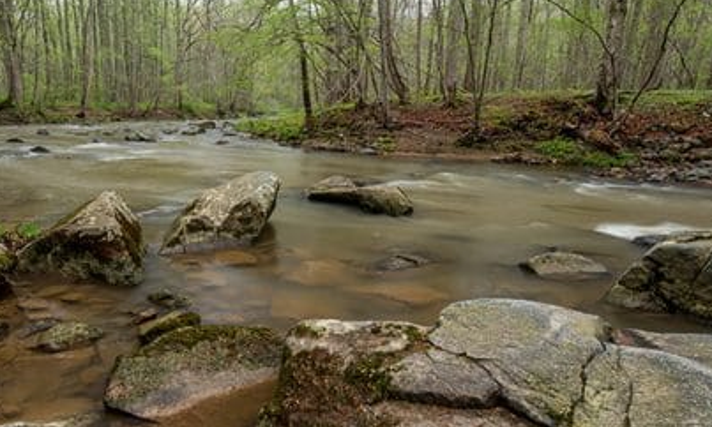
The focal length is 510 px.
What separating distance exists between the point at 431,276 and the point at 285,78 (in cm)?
2990

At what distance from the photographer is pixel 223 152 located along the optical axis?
45.9 feet

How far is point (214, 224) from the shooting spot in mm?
5302

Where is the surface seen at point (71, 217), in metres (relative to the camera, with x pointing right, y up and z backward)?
(-2.56, -0.04, -4.32)

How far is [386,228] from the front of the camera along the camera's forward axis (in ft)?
21.4

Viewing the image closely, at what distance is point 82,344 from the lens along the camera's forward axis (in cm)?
303

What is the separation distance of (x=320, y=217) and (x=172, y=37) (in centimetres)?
4111

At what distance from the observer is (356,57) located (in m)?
16.5

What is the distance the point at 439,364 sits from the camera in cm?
217

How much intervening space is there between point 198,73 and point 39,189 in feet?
142

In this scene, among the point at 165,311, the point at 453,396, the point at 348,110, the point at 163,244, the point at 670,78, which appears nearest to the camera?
the point at 453,396

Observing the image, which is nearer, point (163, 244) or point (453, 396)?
point (453, 396)

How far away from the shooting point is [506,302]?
107 inches

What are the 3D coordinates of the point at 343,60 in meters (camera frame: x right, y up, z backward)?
(-0.42, 4.20, -14.48)

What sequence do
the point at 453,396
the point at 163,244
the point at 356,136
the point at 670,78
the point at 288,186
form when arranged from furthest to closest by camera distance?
the point at 670,78 > the point at 356,136 > the point at 288,186 > the point at 163,244 > the point at 453,396

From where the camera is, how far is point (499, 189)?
956 centimetres

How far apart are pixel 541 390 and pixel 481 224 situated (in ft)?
16.5

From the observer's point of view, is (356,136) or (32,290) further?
(356,136)

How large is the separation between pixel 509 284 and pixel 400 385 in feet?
9.76

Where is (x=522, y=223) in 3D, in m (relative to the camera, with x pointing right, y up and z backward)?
(2.14, -0.14, -7.13)

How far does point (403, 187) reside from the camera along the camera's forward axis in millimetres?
9394

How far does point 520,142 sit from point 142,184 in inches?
365

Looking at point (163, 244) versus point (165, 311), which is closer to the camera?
point (165, 311)
